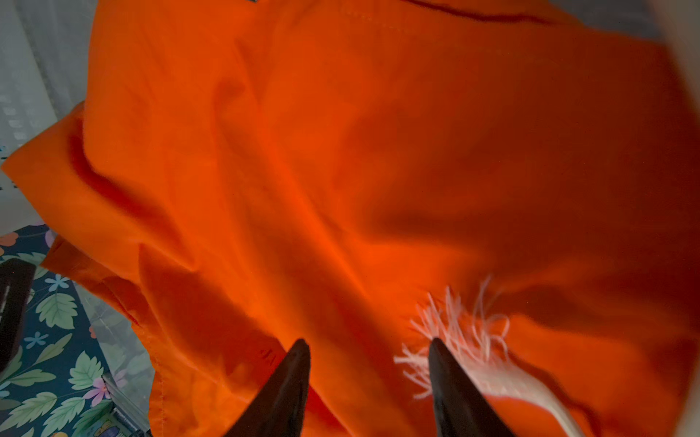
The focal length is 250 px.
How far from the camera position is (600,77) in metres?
0.07

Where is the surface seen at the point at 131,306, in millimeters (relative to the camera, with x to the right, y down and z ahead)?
(-232, 88, 241)

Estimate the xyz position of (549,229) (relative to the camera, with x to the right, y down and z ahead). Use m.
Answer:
(0.067, 0.006, 0.090)

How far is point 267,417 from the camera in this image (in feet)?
0.20

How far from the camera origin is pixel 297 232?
13.3 centimetres

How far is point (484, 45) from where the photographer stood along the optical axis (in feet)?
0.28

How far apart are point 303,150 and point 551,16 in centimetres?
10.3

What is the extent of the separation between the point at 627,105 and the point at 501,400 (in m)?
0.12

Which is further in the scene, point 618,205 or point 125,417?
point 125,417

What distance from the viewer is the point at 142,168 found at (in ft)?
0.54

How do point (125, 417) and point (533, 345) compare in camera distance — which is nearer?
point (533, 345)

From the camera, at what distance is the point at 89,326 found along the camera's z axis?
0.54 meters

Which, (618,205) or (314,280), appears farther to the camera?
(314,280)

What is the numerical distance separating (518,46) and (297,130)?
0.09 meters

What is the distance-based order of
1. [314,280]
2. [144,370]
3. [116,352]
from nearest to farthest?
[314,280] → [144,370] → [116,352]

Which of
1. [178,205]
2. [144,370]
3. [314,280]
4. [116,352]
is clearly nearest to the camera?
[314,280]

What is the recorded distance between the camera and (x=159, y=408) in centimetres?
33.9

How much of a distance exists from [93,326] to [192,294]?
1.664 feet

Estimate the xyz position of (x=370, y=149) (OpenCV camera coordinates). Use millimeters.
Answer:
(2, -25, 106)

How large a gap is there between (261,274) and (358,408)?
85 millimetres

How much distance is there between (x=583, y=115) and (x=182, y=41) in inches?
7.10

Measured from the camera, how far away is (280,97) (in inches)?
4.53

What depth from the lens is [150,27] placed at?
0.416 ft
